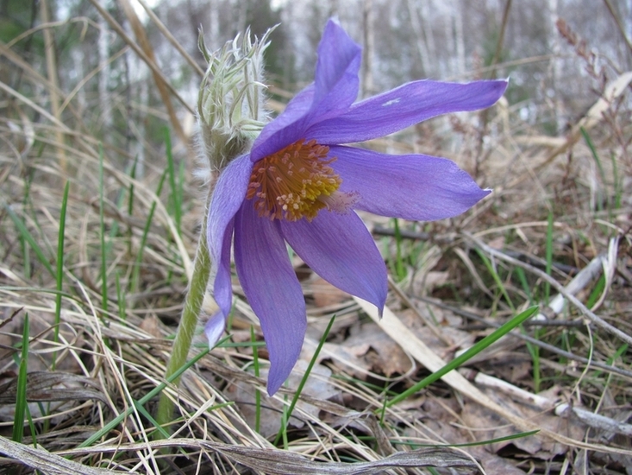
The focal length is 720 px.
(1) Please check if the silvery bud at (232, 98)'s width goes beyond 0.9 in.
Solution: No
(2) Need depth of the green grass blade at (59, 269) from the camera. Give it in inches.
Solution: 6.7
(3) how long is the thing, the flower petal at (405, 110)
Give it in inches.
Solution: 1.5
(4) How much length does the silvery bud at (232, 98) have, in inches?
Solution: 1.1
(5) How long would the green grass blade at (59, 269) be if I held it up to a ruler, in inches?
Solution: 1.8
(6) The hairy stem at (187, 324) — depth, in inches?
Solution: 5.9
